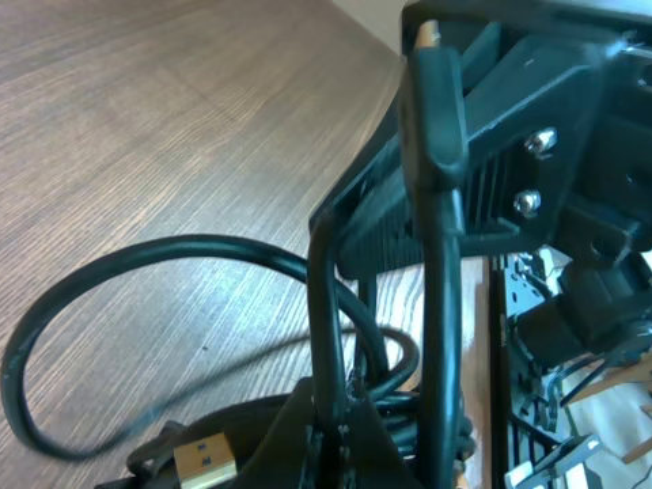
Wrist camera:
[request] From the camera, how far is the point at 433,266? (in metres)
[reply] 0.073
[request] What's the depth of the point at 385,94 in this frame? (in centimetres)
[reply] 69.0
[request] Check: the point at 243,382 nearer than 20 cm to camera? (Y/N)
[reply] N
